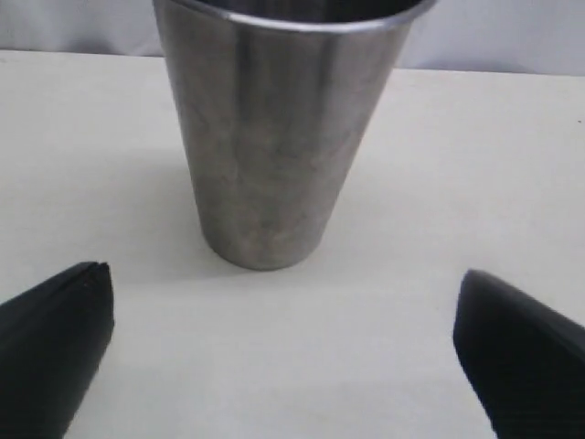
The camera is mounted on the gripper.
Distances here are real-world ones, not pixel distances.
Q1. How much is the distance from the spot at pixel <395, 124> to the spot at pixel <582, 266>? Answer in a sentence.
A1. The straight-line distance between the spot at pixel <395, 124> and the spot at pixel <582, 266> is 12.7 cm.

Q2. Which is nearer to us in this shot, the spot at pixel <322, 294> or the spot at pixel <478, 151>? Answer in a sentence.
A2. Of the spot at pixel <322, 294> and the spot at pixel <478, 151>, the camera is closer to the spot at pixel <322, 294>.

Q3. Figure out whether the spot at pixel <394, 303> or the spot at pixel <395, 124> is nearer the camera. Answer in a sentence.
A3. Between the spot at pixel <395, 124> and the spot at pixel <394, 303>, the one more in the foreground is the spot at pixel <394, 303>.

Q4. Estimate the camera's range to the spot at pixel <146, 109>. Answer in a sentence.
A4. From where the picture was taken, the spot at pixel <146, 109> is about 27.5 cm away.

Q5. Estimate how far from the lens the spot at pixel <582, 266> is. Answer in a sentence.
A5. The spot at pixel <582, 266> lies at roughly 21.7 cm from the camera.

Q6. How far is the spot at pixel <430, 176> from where the picture was taken? Answer in a sentence.
A6. The spot at pixel <430, 176> appears at a camera distance of 25.1 cm.

Q7. Please determine how far apart the spot at pixel <322, 294> and the spot at pixel <394, 303> are. Answer in a sentence.
A7. The actual distance between the spot at pixel <322, 294> and the spot at pixel <394, 303> is close to 3.1 cm.

